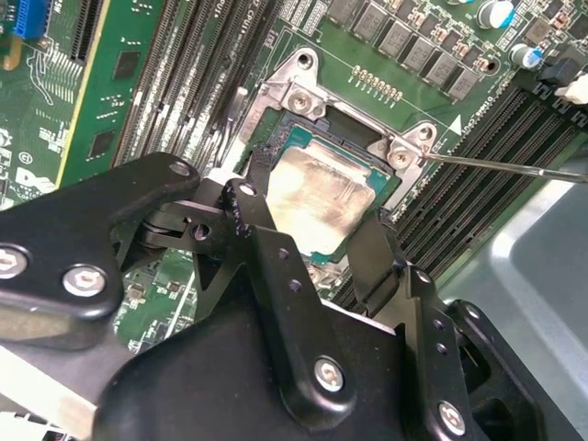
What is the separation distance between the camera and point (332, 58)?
0.130 meters

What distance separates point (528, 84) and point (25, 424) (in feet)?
1.018

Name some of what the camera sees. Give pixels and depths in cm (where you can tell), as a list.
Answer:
- thin wire locking lever [505, 165]
- cpu [322, 197]: 15.0 cm

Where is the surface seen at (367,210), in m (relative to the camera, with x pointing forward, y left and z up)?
(0.160, -0.033, 0.004)

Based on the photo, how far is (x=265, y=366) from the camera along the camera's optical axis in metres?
0.065

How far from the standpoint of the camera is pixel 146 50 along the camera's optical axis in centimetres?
12.2

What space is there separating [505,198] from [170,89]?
0.148 m

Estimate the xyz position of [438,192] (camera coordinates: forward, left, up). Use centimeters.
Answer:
(16.0, -6.4, 1.2)

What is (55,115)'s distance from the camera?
5.49 inches

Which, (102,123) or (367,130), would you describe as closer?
(102,123)

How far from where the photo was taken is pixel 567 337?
0.428 ft

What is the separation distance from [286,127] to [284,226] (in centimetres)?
4.1

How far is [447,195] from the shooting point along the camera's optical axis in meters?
0.160

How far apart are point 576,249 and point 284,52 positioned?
0.135m

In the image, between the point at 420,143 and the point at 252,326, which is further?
the point at 420,143

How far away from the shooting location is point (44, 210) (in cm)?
6.9

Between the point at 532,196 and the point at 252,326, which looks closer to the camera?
the point at 252,326

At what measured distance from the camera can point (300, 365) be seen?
0.202ft
